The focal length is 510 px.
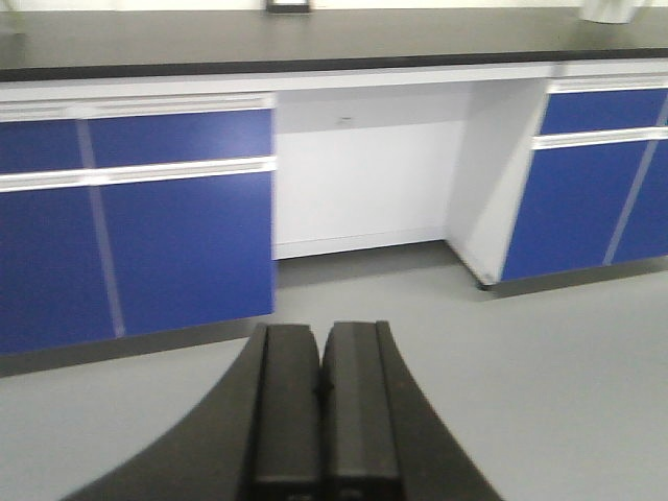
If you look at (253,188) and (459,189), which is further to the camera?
(459,189)

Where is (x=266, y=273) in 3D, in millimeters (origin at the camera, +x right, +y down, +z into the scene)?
(-140, 120, 1316)

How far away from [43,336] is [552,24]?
63.27 inches

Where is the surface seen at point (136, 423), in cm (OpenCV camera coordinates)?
(-42.0, 44.5, 117.7)

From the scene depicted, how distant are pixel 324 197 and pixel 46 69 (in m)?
0.890

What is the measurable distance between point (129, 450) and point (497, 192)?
1.160 m

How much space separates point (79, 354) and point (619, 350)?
1.441 meters

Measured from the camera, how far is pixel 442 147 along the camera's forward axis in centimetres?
166.7

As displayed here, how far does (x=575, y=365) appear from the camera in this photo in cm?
135.5

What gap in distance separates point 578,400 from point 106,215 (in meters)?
1.180

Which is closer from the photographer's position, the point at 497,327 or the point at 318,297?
the point at 497,327

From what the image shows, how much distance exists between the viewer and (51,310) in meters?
1.203

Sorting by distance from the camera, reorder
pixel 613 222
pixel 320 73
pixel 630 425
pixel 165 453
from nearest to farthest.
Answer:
1. pixel 165 453
2. pixel 320 73
3. pixel 630 425
4. pixel 613 222

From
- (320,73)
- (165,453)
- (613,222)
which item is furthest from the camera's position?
(613,222)

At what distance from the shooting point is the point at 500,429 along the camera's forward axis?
1171mm

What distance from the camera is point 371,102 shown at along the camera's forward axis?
1.529m

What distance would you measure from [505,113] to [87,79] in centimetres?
105.0

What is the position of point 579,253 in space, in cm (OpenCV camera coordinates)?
(78.2, 7.9, 157.4)

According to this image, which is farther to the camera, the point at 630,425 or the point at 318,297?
the point at 318,297

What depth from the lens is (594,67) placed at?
4.124 ft

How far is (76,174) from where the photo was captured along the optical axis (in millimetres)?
1073

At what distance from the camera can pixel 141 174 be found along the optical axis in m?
1.108

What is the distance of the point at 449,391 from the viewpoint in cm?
126.5
